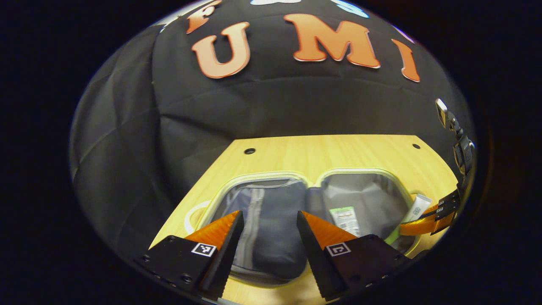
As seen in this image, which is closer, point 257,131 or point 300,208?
point 300,208

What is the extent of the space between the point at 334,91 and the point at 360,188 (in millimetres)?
437

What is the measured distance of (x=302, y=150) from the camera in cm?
55.3

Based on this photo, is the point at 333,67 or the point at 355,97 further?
the point at 355,97

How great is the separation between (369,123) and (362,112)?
0.267 feet

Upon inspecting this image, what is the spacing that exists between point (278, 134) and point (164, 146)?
0.685m

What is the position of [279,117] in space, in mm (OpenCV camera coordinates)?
(41, -203, 605)

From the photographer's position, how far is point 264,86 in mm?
505

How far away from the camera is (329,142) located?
0.569 meters

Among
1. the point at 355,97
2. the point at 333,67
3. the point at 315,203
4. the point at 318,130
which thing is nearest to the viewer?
the point at 315,203

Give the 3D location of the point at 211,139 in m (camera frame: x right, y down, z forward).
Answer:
(-0.345, -0.105, 0.723)

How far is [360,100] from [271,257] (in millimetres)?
686

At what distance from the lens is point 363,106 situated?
472mm

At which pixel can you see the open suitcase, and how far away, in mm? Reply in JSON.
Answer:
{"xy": [271, 177], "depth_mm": 341}

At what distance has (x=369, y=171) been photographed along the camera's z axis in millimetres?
281

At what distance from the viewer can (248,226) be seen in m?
0.247

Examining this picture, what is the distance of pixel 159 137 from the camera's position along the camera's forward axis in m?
0.600

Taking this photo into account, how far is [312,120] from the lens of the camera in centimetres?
58.5
